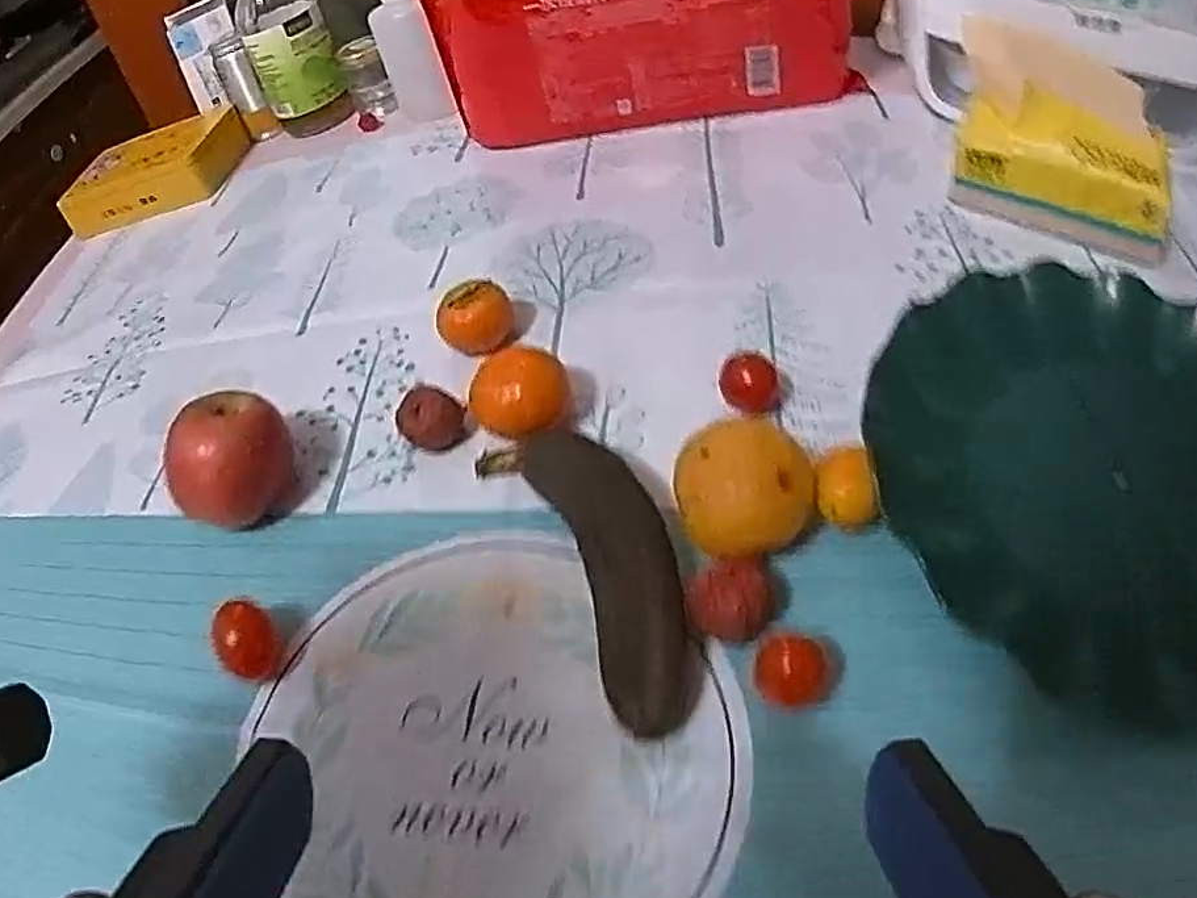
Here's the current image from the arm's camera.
<question>For the yellow tissue pack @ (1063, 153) to reach the yellow box @ (174, 166), which depth direction relative to the camera is needed: farther or closer?</question>
<answer>Farther.</answer>
<question>Down or up in the picture: which way must the yellow tissue pack go to end up at the big yellow-orange citrus fruit @ (743, 480)?</question>
<answer>Down.</answer>
<question>In this wrist-camera shot, is the yellow tissue pack to the right or the left of the big yellow-orange citrus fruit @ (743, 480)?</question>
<answer>Right.</answer>
<question>Across the image, toward the red package, which way does the dark green scalloped plate @ (1114, 492) need to go? Left or right?</question>
<answer>Left.</answer>
<question>Which horizontal direction in the frame leads the red package to the yellow box @ (174, 166)?</question>
<answer>Left.</answer>
<question>With respect to the red package, does the big yellow-orange citrus fruit @ (743, 480) appear down or up in the frame?</question>
<answer>Down.</answer>
<question>In the picture, does the path from the big yellow-orange citrus fruit @ (743, 480) to the yellow box @ (174, 166) go down or up?</question>
<answer>Up.</answer>
<question>Does the big yellow-orange citrus fruit @ (743, 480) span less than 8 centimetres in width?</question>
<answer>Yes.</answer>
